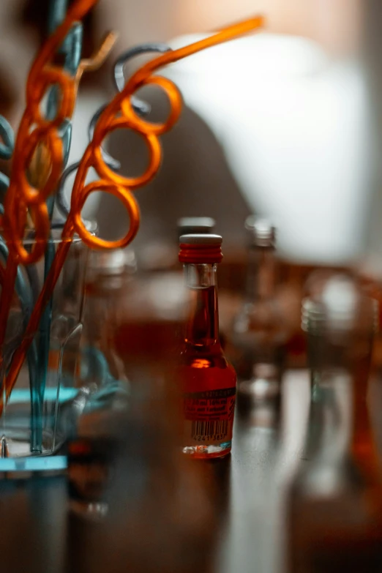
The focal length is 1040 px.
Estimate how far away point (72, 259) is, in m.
0.547
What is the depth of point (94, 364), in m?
0.673
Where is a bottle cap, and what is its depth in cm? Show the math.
Location: (200, 249)
Edges: (180, 249), (221, 249)
Apparent size = 221 - 180 = 41 px
Actual size ≈ 2.1 cm
Depth = focal length · actual size / apparent size = 1040 · 2.1 / 41 = 53.3 cm
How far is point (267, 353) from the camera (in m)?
0.739
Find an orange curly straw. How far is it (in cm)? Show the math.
Location: (117, 181)
Edges: (6, 397), (257, 17)
Apparent size = √((257 - 6)² + (397 - 17)²) = 455 px
Actual size ≈ 23.6 cm
Depth = focal length · actual size / apparent size = 1040 · 23.6 / 455 = 53.9 cm
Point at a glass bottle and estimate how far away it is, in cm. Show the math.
Location: (206, 355)
Edges: (197, 234), (210, 456)
Apparent size = √((210 - 197)² + (456 - 234)²) = 222 px
Actual size ≈ 11.9 cm
Depth = focal length · actual size / apparent size = 1040 · 11.9 / 222 = 55.7 cm
